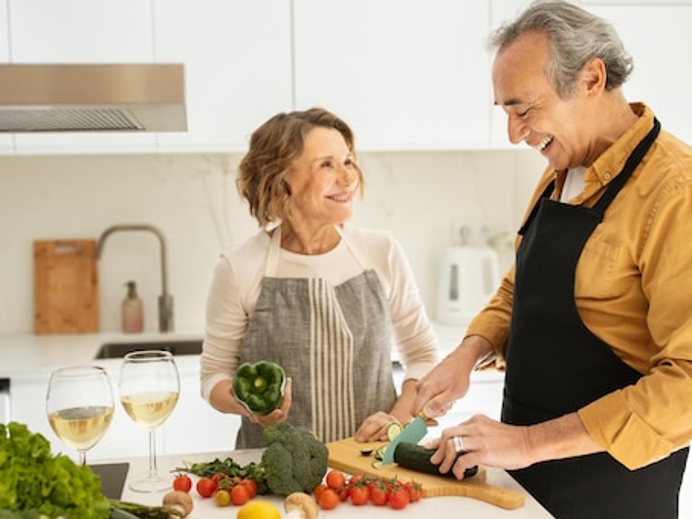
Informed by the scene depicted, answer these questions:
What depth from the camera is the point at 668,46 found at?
129 inches

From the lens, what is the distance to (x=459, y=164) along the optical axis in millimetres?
4048

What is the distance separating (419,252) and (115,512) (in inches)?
109

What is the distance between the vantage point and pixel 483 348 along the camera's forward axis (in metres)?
2.16

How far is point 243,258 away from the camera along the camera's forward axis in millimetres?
2387

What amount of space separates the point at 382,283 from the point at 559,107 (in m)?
0.74

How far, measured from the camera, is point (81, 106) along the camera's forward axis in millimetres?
1414

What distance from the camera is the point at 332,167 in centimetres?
240

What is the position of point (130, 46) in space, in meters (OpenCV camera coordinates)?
(-0.73, -0.73, 3.39)

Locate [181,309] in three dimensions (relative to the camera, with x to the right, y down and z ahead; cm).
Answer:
(-65, 20, 393)

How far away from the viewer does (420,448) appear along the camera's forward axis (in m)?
1.79

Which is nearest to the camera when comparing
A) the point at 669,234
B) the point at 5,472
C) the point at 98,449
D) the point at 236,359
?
the point at 5,472

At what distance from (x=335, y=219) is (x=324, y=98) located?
1196 mm

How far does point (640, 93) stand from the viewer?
327cm

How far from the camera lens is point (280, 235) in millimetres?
2469

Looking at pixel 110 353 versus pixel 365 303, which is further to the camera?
pixel 110 353

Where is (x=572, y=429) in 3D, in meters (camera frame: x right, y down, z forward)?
(0.38, 0.29, 1.67)

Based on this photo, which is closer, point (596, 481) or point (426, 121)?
point (596, 481)

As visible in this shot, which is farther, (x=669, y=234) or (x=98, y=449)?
(x=98, y=449)

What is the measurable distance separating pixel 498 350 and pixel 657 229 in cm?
58

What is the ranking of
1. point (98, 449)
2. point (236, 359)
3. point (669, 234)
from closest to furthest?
point (669, 234), point (236, 359), point (98, 449)

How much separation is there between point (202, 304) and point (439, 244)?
986mm

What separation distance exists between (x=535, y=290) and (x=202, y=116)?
1.79 m
